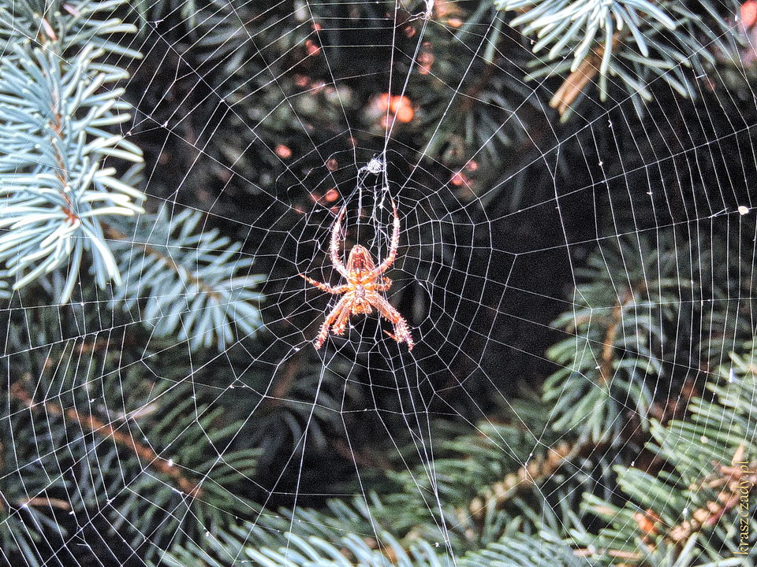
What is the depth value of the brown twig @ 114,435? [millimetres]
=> approx. 205 mm
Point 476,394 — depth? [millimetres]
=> approx. 246 mm
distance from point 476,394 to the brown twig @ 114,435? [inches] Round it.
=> approx. 4 in
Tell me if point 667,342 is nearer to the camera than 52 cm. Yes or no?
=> yes
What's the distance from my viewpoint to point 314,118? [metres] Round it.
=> approx. 0.21 m
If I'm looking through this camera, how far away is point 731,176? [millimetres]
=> approx. 216 mm
